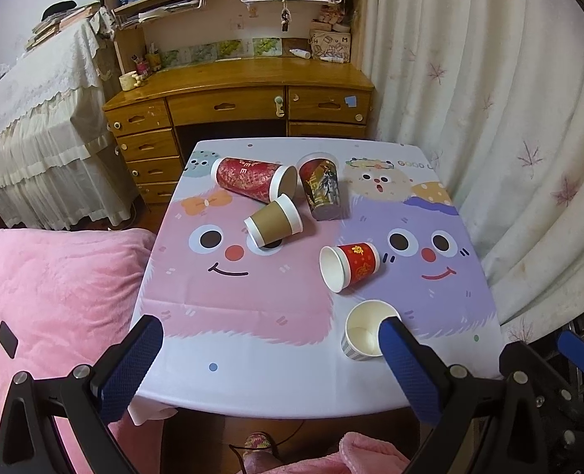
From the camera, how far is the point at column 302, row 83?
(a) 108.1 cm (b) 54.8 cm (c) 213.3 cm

a

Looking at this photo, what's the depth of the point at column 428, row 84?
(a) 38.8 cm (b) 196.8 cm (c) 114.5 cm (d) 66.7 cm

d

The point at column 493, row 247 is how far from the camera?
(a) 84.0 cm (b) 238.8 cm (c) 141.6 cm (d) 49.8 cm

d

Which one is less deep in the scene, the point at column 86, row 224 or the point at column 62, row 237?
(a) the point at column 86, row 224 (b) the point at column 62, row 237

b

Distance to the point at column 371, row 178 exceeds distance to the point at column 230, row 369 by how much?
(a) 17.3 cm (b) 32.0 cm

b

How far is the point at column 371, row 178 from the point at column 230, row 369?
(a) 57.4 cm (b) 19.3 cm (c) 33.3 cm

a

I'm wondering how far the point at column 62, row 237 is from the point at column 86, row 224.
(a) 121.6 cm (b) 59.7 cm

a

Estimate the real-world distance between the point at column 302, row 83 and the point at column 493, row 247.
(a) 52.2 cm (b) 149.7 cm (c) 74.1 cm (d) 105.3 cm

d

